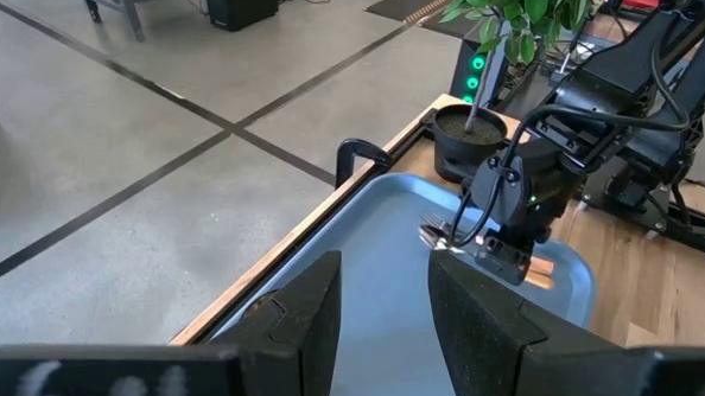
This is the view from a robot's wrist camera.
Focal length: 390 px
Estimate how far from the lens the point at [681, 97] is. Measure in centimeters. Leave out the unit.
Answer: 49.3
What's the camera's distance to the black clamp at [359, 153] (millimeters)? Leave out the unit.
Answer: 683
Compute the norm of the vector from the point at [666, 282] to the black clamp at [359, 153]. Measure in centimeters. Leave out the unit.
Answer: 50.6
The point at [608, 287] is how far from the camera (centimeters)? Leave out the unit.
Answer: 53.5
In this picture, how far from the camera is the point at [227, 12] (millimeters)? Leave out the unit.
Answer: 3105
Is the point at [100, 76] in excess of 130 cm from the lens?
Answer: yes
